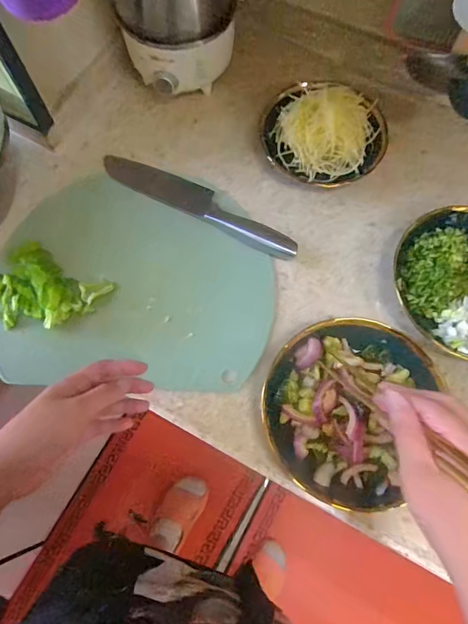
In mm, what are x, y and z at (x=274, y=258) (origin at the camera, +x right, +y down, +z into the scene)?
(51, -68, 533)

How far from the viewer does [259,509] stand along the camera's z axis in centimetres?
116.6

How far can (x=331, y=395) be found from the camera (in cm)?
43.6

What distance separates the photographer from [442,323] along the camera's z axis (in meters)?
0.490

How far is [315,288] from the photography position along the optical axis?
1.716ft

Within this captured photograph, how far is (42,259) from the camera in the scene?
1.638 feet

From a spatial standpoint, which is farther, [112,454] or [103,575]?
[112,454]

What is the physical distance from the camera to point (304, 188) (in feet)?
1.864

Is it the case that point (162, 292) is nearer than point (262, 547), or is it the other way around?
point (162, 292)

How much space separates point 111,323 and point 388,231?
37.4 centimetres

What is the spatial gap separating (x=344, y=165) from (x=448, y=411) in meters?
0.373

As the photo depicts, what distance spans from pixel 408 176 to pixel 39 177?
49.6 centimetres

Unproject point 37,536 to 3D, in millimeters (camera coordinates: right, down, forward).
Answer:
(-491, 562, 1046)

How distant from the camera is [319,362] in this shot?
1.520ft

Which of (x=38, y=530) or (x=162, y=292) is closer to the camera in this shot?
(x=162, y=292)

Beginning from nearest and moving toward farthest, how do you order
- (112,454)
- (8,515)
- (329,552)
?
1. (8,515)
2. (329,552)
3. (112,454)

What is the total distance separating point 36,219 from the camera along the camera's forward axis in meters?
0.555

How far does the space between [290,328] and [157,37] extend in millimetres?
407

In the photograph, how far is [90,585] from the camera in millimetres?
487

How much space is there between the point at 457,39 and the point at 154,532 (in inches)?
47.70

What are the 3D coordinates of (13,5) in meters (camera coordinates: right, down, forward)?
(-0.176, -0.244, 0.334)

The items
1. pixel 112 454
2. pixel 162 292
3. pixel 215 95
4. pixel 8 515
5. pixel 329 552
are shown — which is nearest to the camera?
pixel 162 292

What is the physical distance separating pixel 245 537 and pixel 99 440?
1.577 ft
